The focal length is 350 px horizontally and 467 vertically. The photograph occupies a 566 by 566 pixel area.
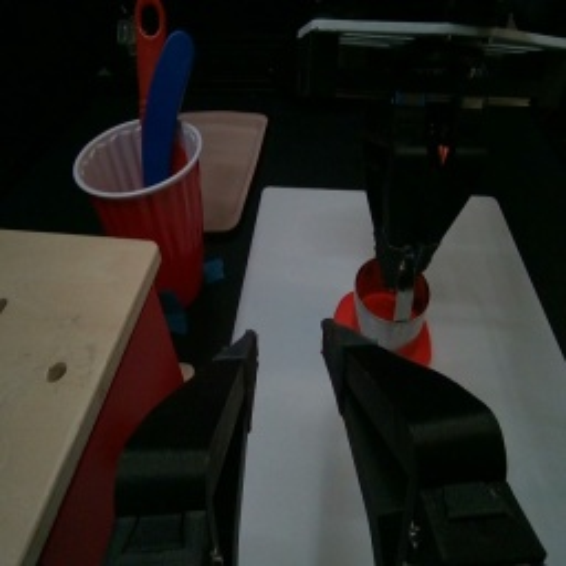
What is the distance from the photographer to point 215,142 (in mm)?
479

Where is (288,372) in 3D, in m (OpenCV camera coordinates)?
(0.002, 0.050, 0.271)

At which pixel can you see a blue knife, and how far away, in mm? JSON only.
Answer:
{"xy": [164, 100], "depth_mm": 278}

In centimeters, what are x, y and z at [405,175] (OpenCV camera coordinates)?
(6.5, -4.5, 18.5)

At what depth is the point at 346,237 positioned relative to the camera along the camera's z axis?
354 millimetres

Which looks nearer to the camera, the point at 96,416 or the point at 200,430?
the point at 200,430

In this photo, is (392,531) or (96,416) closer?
(392,531)

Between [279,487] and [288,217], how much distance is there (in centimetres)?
21.7

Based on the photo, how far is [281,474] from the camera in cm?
22.8

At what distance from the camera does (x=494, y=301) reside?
299 mm

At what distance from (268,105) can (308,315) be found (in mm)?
332

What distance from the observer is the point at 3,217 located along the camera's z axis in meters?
0.408

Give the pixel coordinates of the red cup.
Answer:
(138, 189)

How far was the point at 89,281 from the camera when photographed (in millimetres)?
190

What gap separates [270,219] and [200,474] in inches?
12.48

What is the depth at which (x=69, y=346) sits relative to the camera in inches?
6.55

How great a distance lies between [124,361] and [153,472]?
0.123 m

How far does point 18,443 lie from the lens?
0.140 metres

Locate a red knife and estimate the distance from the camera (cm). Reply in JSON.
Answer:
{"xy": [144, 34], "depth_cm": 27.3}

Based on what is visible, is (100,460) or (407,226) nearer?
(100,460)
